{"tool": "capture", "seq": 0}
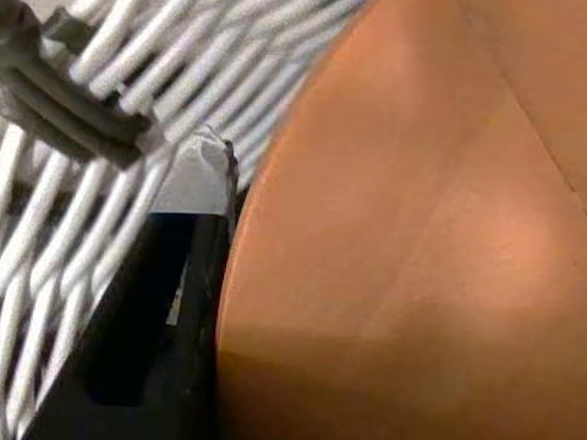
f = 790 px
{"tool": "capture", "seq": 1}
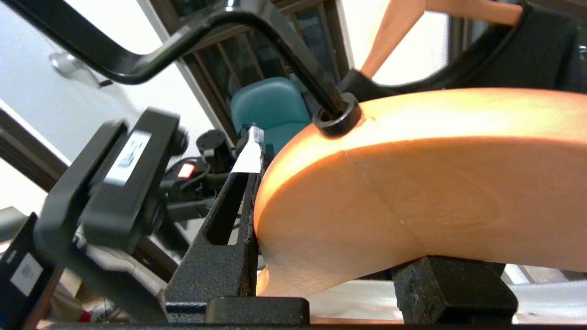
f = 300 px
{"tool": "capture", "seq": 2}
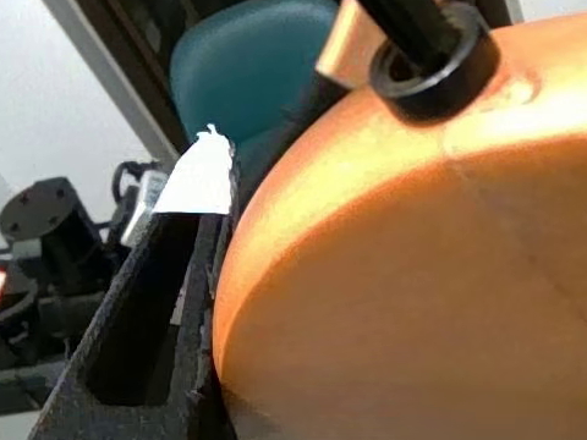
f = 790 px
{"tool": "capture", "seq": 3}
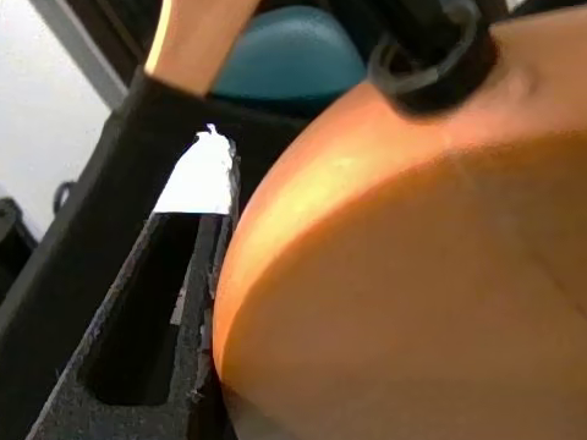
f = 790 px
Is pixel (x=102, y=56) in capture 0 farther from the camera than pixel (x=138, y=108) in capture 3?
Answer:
no
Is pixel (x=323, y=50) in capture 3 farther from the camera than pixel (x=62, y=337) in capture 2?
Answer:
yes
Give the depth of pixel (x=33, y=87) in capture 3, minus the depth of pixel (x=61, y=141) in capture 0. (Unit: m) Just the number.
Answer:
1.472
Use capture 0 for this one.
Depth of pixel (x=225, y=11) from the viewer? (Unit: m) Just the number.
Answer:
0.161
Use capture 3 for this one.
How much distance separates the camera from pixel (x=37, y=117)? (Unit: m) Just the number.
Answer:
1.683
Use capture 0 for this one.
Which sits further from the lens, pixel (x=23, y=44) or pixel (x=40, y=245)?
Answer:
pixel (x=40, y=245)
